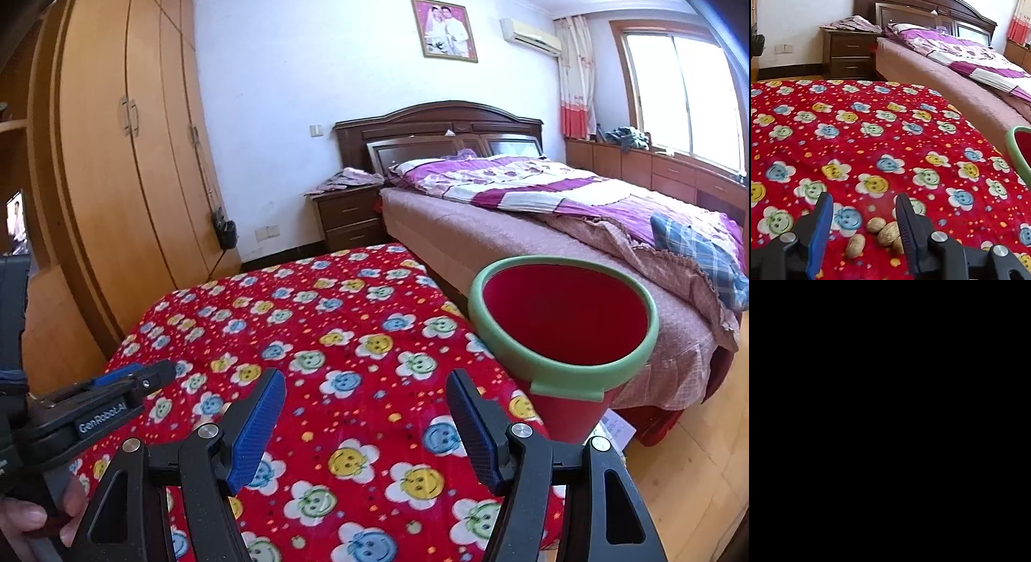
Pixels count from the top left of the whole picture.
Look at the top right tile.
(1) Who is nearer to the camera, the spot at (1005, 22) or the spot at (842, 74)?
Solution: the spot at (842, 74)
(2) What's the depth to the spot at (951, 183)?
Solution: about 0.27 meters
(3) For this image, is the camera closer to the nightstand at (851, 53) or not, when compared with the red flower-print tablecloth at (802, 141)?
Solution: no
(4) As seen in the photo, which lies farther from the camera: the spot at (1011, 57) or the spot at (782, 0)?
Solution: the spot at (1011, 57)
(5) delta depth the spot at (834, 77) vs the spot at (849, 113)?
Solution: about 1.32 meters
(6) If I drew a straight line from the red flower-print tablecloth at (802, 141) to the nightstand at (851, 53), how long would it be?
Solution: about 1.55 meters
(7) Please determine how far apart the spot at (951, 183) and the spot at (782, 0) are.
Solution: about 1.95 meters
